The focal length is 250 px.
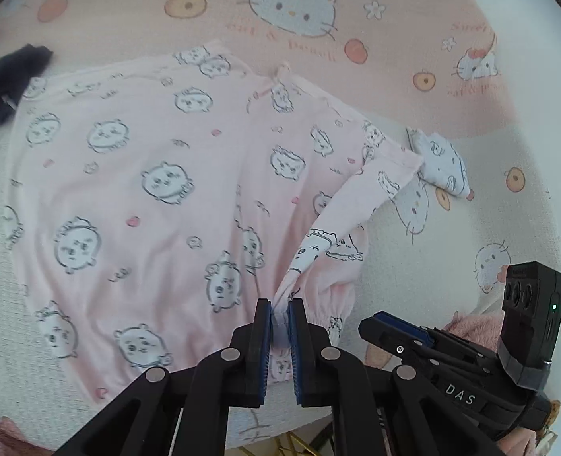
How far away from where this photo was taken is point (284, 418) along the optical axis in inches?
6.94

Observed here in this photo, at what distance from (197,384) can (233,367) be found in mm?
16

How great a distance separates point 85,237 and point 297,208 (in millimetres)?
199

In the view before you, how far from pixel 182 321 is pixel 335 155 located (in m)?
0.26

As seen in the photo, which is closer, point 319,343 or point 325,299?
point 319,343

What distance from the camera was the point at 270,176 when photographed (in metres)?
0.25

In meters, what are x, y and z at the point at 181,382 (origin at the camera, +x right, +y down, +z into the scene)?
(-0.034, 0.052, 0.067)

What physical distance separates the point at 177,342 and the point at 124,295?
5.3 cm

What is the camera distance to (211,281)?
186mm

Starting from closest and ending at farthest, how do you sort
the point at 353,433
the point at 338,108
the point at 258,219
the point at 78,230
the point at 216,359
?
the point at 353,433 < the point at 216,359 < the point at 78,230 < the point at 258,219 < the point at 338,108

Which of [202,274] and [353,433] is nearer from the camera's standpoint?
[353,433]

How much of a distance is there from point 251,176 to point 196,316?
0.463 feet

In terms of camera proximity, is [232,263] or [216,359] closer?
[216,359]

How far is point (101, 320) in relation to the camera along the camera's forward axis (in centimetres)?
13.6

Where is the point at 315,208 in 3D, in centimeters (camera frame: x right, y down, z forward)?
(3.7, -2.1, 25.7)

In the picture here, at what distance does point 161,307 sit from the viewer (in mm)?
162

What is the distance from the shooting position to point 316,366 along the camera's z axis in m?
0.08

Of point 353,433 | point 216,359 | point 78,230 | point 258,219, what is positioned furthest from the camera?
point 258,219

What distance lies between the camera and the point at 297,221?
0.24 metres

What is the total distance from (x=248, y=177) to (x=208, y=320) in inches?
5.46

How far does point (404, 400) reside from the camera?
54 mm

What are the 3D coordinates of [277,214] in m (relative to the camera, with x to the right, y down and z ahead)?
(-0.003, -0.013, 0.235)

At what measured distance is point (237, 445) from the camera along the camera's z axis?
14.9 cm
